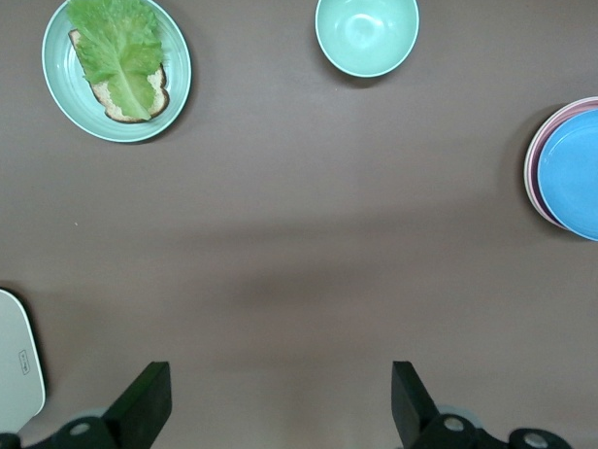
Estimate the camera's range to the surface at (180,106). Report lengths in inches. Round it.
21 inches
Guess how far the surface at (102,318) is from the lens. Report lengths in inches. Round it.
24 inches
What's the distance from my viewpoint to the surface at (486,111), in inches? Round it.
22 inches
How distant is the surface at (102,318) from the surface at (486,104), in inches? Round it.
27 inches
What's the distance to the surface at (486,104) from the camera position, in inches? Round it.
22 inches
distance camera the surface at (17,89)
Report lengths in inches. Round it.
21 inches
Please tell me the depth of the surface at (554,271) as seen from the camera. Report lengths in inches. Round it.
24 inches
